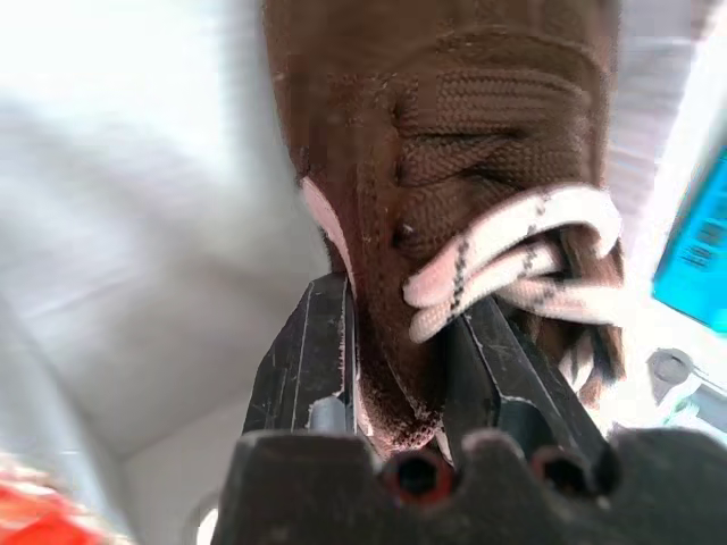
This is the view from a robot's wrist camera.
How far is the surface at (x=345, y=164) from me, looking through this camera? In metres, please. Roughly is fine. about 0.08 m
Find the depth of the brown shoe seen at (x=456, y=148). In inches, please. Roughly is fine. about 3 in
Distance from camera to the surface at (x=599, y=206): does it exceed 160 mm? no
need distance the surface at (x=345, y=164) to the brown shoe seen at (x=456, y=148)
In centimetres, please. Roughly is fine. about 2 cm
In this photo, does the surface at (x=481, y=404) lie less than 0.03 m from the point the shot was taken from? no
